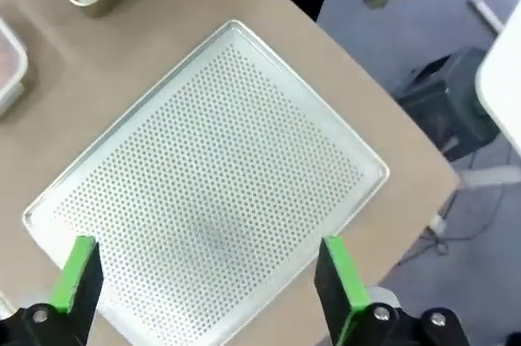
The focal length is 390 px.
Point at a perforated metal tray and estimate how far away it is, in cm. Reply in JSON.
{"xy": [209, 194], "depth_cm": 48.7}
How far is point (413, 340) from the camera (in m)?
0.082
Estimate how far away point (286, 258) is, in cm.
46.9
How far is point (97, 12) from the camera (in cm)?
51.0
